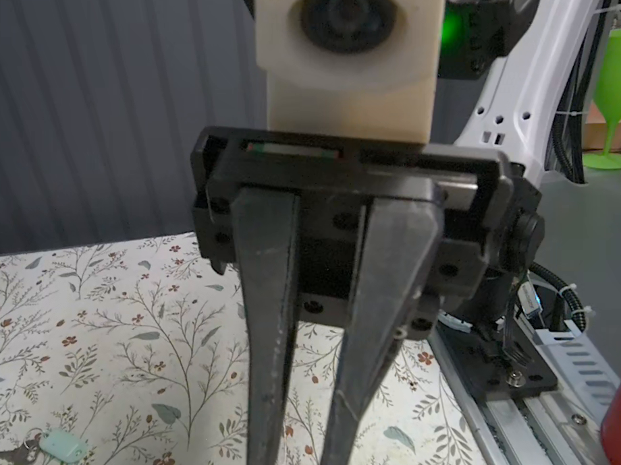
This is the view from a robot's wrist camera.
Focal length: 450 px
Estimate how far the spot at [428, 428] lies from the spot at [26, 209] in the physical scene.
Roughly 66.9 cm

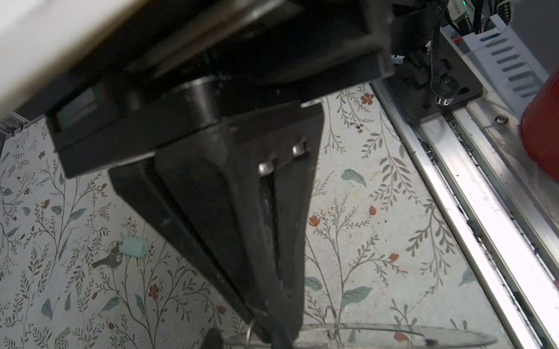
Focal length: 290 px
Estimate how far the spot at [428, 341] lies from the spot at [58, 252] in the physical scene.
Roughly 48.1 cm

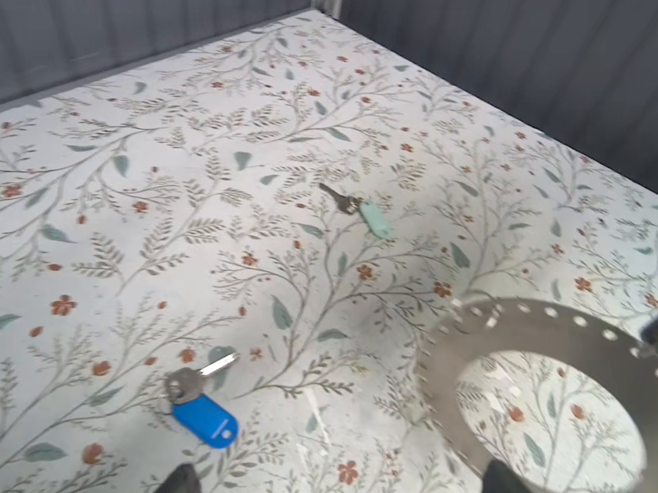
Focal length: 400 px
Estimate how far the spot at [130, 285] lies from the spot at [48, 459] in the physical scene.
Roughly 12.3 cm

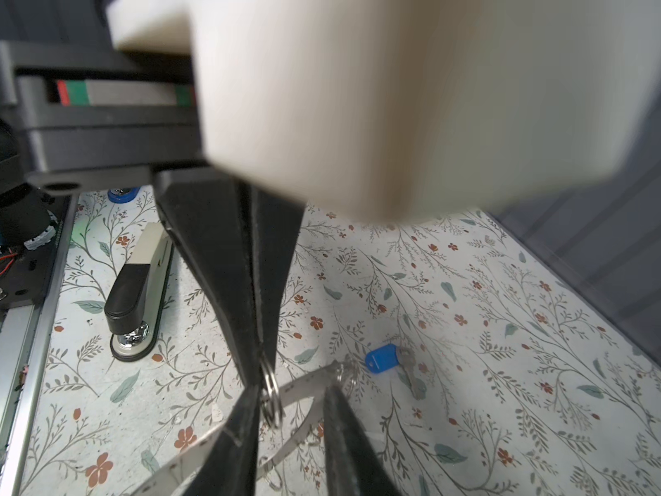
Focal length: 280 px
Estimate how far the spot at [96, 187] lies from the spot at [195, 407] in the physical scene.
Roughly 24.5 cm

